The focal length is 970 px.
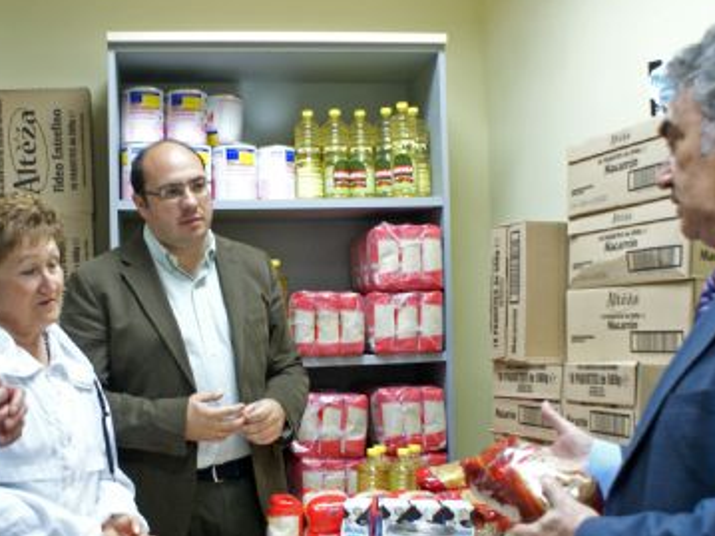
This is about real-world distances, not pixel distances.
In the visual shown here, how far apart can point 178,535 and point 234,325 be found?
56 cm

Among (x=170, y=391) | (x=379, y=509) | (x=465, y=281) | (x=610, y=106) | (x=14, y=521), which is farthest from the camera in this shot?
(x=465, y=281)

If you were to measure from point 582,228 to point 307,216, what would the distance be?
48.0 inches

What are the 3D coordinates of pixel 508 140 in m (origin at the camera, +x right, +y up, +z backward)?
(0.55, 0.46, -3.56)

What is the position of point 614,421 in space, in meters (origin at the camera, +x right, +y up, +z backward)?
(0.56, -0.33, -2.14)

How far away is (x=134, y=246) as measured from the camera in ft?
8.58

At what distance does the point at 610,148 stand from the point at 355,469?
1300 millimetres

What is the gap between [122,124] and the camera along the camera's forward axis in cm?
301

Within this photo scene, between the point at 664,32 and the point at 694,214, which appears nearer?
the point at 694,214

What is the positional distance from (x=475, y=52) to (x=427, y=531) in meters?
2.34

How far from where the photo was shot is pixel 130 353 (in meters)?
2.46

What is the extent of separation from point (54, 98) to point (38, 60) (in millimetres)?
301

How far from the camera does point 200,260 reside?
2.64 metres

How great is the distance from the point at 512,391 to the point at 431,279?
0.67 meters

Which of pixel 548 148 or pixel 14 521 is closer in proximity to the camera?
pixel 14 521

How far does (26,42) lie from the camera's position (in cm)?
338

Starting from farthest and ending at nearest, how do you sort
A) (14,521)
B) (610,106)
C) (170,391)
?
(610,106), (170,391), (14,521)

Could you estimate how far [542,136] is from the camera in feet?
10.9

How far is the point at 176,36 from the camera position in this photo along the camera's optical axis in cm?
296

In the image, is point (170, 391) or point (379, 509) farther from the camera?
point (170, 391)

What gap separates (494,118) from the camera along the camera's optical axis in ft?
12.0

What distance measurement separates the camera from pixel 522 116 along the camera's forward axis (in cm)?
347

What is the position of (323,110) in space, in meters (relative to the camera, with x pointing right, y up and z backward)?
(-0.13, 0.57, -3.53)
